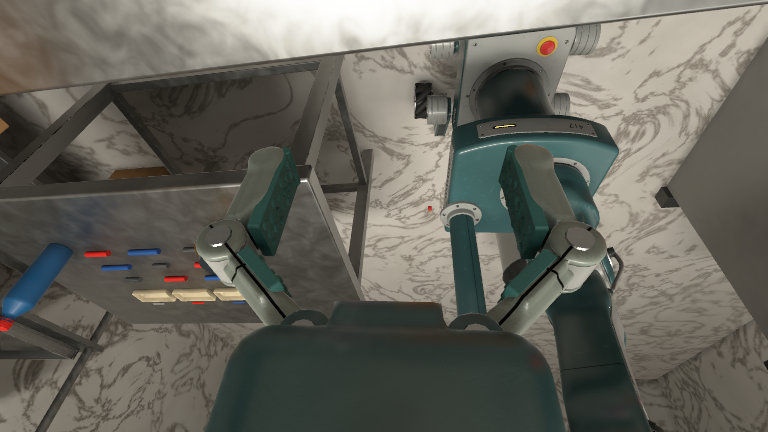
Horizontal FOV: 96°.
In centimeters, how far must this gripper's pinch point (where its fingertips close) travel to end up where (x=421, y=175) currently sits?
172.3

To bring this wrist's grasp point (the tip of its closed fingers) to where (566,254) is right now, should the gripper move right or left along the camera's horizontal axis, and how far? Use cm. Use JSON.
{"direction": "right", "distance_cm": 3.9}

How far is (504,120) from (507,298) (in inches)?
24.63

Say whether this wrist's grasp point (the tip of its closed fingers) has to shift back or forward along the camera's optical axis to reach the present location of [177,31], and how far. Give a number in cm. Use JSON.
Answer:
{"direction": "forward", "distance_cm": 33.8}

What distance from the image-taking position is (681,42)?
1.25 metres

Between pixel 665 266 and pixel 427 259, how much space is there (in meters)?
1.61

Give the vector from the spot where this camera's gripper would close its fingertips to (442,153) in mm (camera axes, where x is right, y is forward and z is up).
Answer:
(282, 1581, 288)

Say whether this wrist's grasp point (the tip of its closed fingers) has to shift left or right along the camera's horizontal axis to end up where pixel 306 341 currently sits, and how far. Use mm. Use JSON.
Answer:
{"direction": "left", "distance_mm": 18}

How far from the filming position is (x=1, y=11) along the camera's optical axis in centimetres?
44.9

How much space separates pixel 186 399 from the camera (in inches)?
130.10

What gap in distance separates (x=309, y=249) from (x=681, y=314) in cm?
340.9

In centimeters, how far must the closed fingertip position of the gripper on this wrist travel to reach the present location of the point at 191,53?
49.6

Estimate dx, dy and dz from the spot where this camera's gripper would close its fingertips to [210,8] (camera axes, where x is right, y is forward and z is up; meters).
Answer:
(-0.221, 0.315, 0.241)

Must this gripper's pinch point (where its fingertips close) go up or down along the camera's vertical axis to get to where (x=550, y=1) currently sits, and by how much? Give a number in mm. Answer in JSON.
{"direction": "up", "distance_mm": 234}

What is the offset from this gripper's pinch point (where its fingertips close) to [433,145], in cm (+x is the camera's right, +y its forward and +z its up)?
(23.3, 154.6, 32.0)

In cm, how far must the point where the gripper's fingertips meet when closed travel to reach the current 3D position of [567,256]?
6.0

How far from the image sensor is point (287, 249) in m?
0.88

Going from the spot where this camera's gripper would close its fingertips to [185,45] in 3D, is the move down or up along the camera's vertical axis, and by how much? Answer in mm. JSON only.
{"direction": "up", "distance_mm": 213}

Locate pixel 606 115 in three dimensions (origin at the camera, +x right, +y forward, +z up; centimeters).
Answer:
(95.9, 149.3, 43.3)

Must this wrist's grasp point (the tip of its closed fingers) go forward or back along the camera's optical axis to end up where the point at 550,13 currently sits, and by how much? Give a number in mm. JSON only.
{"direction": "forward", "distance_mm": 299}
